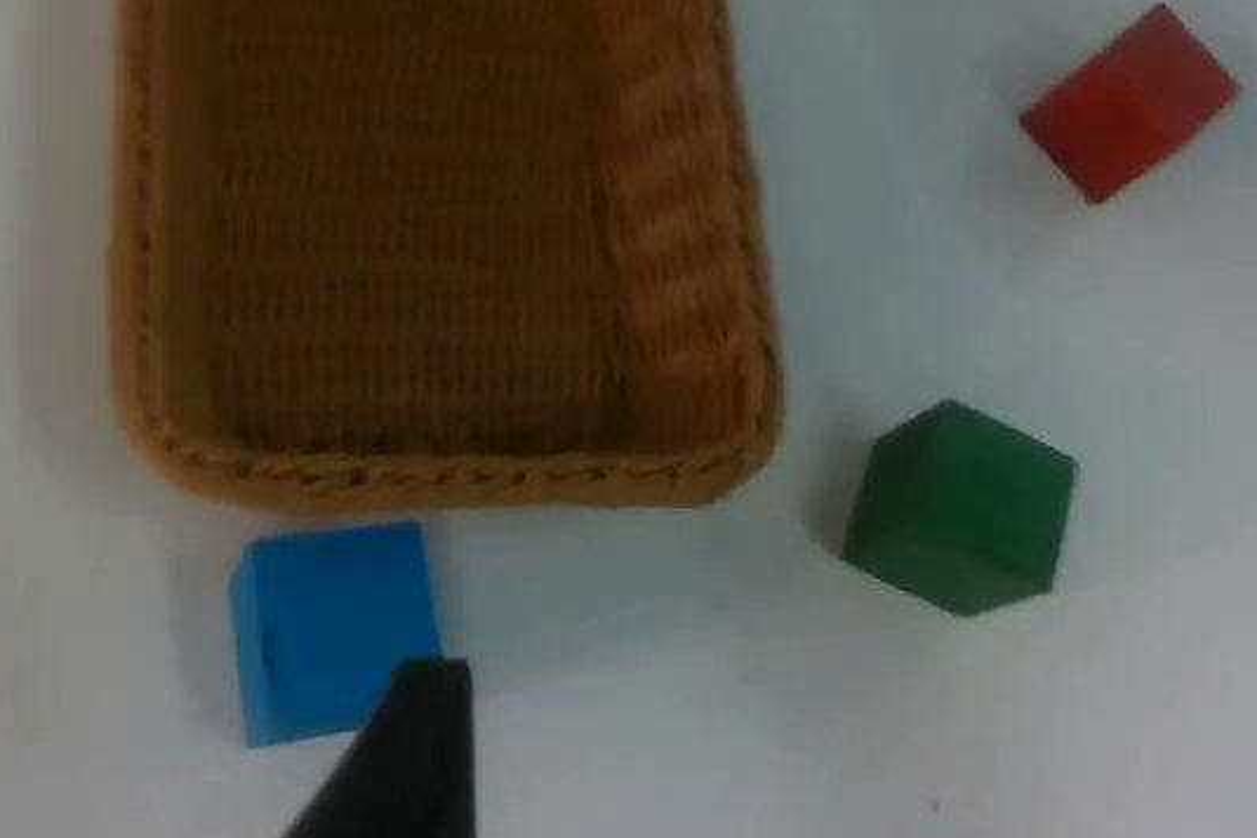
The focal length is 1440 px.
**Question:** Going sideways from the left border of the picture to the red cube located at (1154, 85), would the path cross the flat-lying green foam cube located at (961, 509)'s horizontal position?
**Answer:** yes

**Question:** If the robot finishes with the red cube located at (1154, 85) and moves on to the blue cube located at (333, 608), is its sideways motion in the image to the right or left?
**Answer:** left

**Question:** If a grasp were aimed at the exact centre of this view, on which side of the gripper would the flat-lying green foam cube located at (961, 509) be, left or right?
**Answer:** right

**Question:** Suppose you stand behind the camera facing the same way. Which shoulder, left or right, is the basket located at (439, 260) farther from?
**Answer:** right

